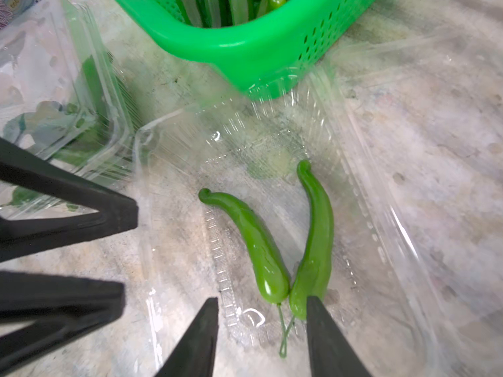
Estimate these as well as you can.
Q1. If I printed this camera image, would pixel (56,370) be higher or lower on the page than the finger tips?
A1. In the camera image, pixel (56,370) appears lower than the finger tips.

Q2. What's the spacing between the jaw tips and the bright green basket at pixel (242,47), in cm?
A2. It measures 11.1 cm.

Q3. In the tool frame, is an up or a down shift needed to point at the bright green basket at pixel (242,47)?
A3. Shift up.

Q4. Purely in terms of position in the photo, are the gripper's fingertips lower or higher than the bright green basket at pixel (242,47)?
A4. The gripper's fingertips are lower in the photo.

